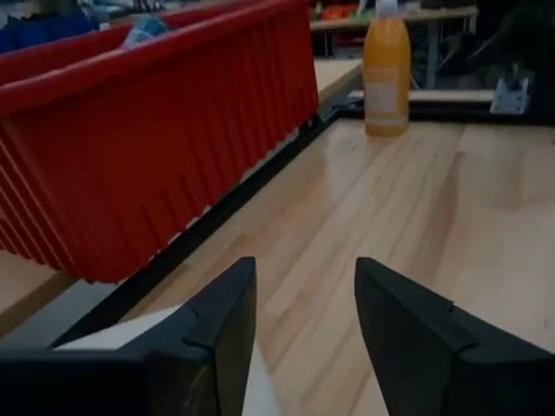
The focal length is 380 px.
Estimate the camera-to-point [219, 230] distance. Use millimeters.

498 millimeters

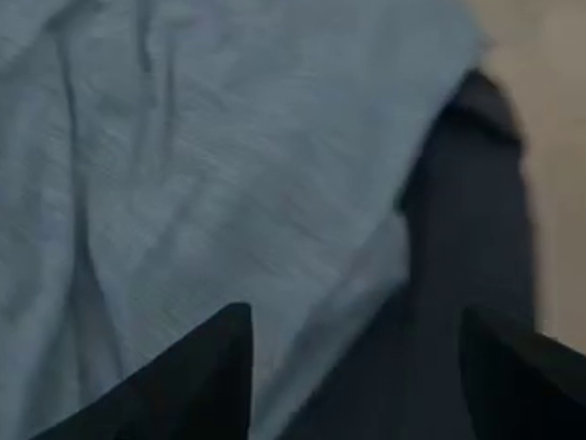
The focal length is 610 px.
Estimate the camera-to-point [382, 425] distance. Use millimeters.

184 millimeters

